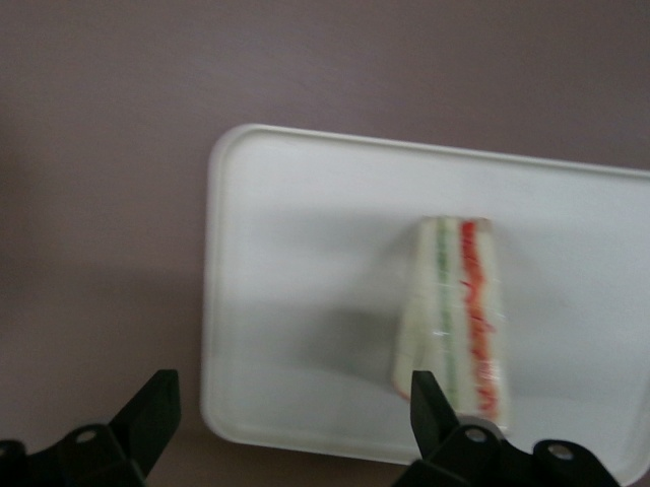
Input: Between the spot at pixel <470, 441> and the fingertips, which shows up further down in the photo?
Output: the spot at pixel <470, 441>
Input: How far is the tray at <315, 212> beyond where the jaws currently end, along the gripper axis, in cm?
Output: 14.5 cm
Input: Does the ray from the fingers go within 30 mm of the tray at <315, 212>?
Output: no
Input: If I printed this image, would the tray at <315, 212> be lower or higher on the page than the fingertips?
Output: higher
